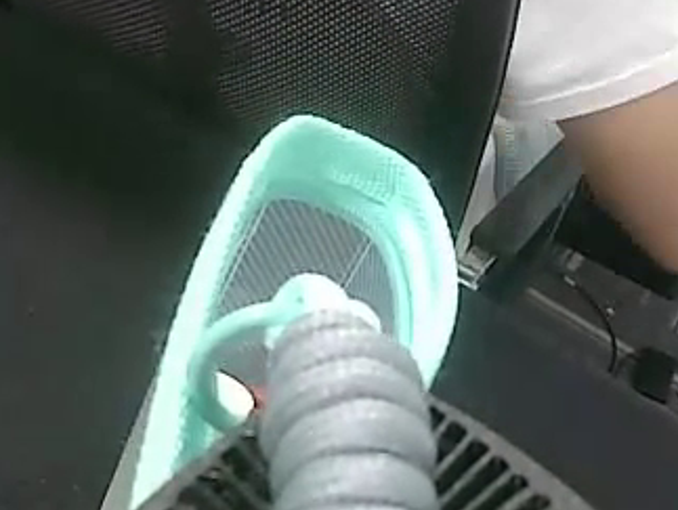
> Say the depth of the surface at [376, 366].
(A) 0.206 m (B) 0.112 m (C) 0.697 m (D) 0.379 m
B
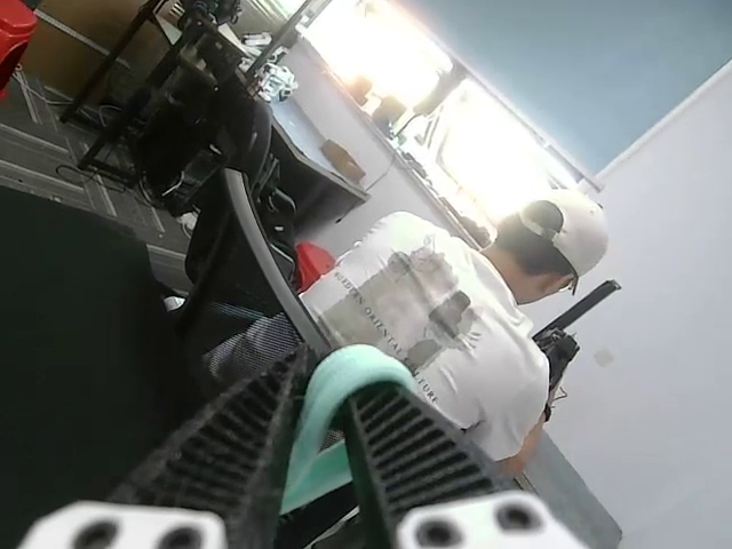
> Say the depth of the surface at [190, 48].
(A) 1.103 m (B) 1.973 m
B
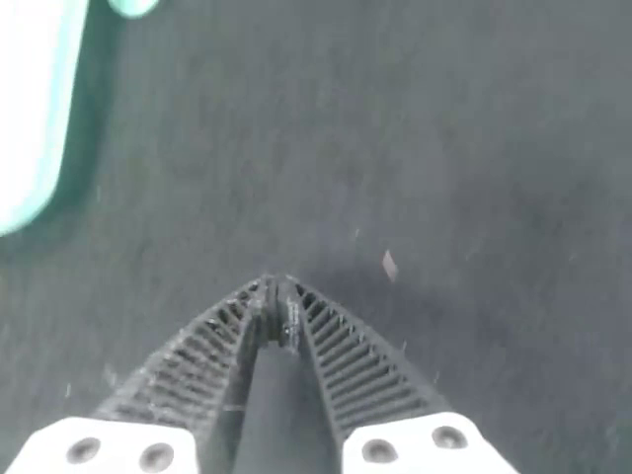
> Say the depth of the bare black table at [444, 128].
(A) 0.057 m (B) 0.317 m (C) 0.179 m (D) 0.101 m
C
